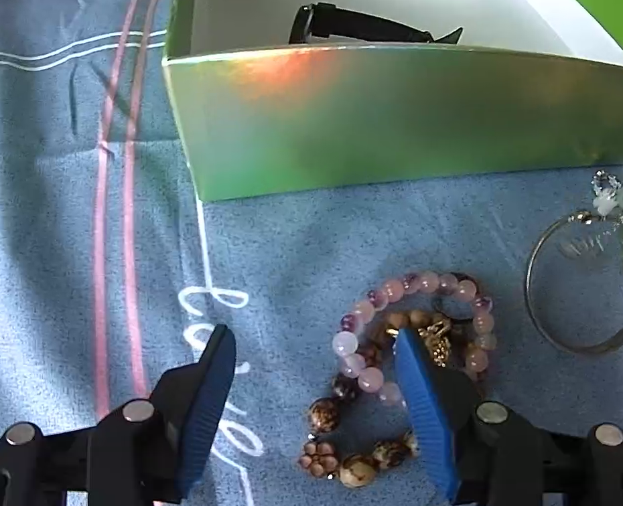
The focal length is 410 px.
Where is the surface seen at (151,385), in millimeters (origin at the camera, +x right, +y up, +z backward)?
(-56, -47, -132)

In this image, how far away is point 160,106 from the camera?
0.627 feet

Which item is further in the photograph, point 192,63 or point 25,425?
point 192,63

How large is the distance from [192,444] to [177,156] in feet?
0.451

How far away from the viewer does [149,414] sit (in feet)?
0.248

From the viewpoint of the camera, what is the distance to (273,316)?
0.148 metres

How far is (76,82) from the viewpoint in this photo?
7.78 inches

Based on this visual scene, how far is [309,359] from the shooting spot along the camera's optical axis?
0.466 ft

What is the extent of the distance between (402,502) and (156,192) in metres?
0.155

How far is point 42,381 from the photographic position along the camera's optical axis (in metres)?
0.127

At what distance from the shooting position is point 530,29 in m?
0.252

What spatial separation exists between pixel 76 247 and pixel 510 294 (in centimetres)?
18.3

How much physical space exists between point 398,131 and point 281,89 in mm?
49

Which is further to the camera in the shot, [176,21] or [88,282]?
[88,282]

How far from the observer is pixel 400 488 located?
0.122 metres

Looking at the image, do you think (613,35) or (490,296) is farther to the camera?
(613,35)

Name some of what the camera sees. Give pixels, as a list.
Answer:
- pink bead bracelet [414,320]
- brown bead bracelet [354,457]
- silver bangle [582,293]

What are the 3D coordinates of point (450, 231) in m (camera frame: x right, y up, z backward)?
(0.059, 0.009, -0.169)
